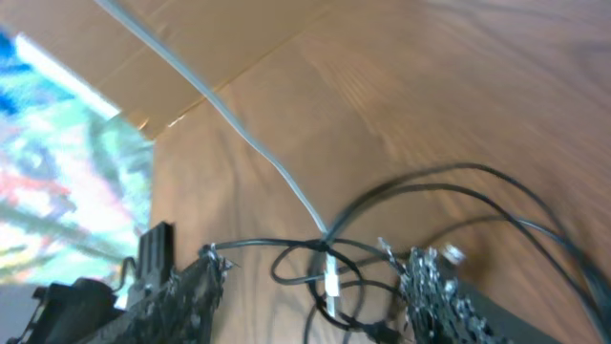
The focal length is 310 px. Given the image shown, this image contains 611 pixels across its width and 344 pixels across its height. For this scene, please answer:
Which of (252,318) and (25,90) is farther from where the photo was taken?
(25,90)

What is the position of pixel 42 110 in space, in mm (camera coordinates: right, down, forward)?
(-609, -141, 718)

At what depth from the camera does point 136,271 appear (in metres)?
0.501

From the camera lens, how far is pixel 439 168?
1.223ft

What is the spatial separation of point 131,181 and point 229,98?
0.429 meters

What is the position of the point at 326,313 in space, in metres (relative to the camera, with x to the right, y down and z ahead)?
(0.027, 0.159, 0.342)

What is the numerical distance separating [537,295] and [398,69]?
14.65 inches

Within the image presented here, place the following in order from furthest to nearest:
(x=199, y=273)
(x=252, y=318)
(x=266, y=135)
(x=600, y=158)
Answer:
(x=266, y=135) > (x=252, y=318) > (x=600, y=158) > (x=199, y=273)

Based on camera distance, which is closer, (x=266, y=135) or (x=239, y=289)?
(x=239, y=289)

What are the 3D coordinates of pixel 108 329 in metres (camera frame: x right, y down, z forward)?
(-0.035, 0.029, 0.056)

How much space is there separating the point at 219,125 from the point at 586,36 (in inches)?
24.72

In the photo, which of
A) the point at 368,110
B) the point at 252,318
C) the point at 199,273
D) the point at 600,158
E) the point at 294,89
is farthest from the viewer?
the point at 294,89

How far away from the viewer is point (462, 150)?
37.2 centimetres

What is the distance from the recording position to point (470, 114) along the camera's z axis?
39.5 cm

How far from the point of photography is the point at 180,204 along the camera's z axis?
1.964 ft

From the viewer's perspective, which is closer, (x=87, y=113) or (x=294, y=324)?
(x=294, y=324)

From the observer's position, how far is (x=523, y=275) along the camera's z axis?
0.274m

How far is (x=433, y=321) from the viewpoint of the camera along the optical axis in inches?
2.89

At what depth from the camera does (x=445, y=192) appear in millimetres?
352

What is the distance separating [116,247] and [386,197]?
1.050 meters

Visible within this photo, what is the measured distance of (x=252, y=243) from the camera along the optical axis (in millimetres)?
451

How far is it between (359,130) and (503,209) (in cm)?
22.5

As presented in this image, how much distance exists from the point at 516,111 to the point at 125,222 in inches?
42.75
